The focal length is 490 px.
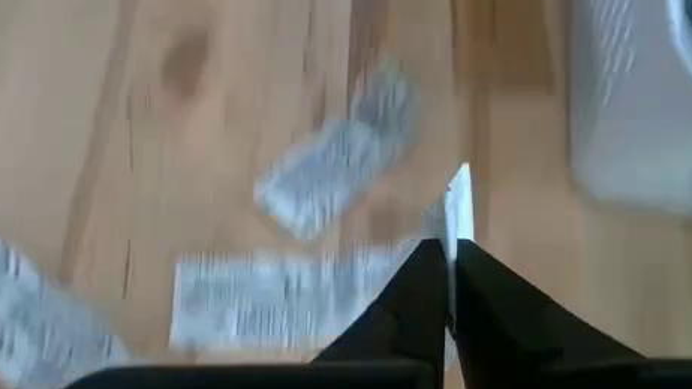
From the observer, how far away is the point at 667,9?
0.10 m

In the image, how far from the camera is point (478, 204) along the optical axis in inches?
7.03

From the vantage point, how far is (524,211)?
0.18 m

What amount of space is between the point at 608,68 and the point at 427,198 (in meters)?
0.08

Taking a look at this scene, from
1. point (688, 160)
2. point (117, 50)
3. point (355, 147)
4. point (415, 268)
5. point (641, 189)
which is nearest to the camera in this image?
point (415, 268)

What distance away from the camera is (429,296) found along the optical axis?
0.07 m

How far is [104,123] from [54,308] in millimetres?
68

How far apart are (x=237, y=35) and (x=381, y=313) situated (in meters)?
0.17

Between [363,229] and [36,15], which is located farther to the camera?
[36,15]

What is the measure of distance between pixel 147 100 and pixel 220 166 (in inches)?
1.62

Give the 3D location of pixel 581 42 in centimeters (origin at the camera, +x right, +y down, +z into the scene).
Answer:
(9.5, -6.1, 18.3)

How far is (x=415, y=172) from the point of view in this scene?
183mm

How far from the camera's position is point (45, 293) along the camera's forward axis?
0.559 feet

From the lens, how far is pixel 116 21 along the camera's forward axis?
0.21m

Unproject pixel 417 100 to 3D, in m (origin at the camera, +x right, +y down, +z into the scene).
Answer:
(0.029, -0.038, 0.194)

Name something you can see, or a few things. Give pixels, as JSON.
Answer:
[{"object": "thin packet", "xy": [457, 198]}]

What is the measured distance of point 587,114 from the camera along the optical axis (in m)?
0.17

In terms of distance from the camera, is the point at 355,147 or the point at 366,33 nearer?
the point at 355,147
